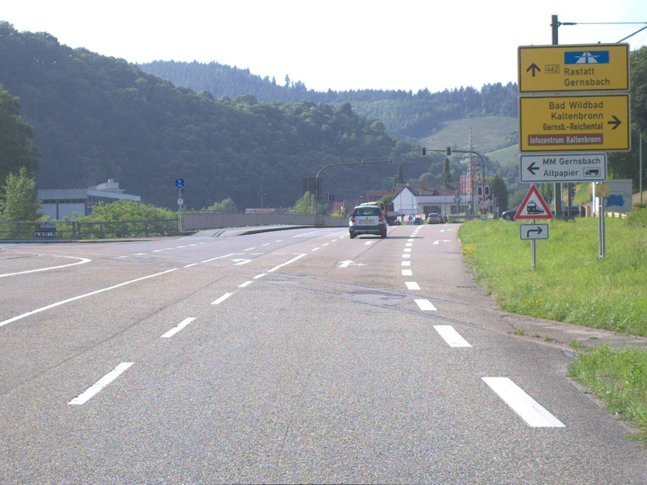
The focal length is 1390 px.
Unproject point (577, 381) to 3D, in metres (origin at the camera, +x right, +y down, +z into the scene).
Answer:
(2.17, 1.18, 11.84)

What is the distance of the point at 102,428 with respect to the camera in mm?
9163

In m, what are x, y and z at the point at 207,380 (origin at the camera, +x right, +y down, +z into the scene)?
(-0.98, 1.15, 11.67)

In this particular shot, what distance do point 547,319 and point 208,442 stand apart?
415 inches

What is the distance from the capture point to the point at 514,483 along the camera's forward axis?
7512mm

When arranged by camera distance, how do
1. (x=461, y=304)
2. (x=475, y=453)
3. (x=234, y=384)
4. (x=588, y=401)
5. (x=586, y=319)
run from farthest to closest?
1. (x=461, y=304)
2. (x=586, y=319)
3. (x=234, y=384)
4. (x=588, y=401)
5. (x=475, y=453)

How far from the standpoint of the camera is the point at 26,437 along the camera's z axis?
877 cm

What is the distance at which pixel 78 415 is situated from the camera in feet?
31.5

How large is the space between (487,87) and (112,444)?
849 inches

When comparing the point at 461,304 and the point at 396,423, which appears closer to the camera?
the point at 396,423

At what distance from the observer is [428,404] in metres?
10.5

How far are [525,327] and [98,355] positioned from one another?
5.98 m

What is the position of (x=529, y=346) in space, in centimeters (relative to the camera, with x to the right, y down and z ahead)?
(220, 111, 1480)

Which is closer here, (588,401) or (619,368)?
(588,401)

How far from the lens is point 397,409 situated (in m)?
10.2

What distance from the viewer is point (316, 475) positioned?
7656 millimetres

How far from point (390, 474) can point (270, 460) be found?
2.45ft

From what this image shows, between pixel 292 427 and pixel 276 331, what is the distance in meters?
7.27

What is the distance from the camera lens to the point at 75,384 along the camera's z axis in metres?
11.3

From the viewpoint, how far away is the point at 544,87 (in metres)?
28.9

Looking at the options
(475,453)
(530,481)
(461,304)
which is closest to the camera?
(530,481)

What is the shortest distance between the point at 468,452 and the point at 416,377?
3.54 metres

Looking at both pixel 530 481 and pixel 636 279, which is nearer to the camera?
pixel 530 481
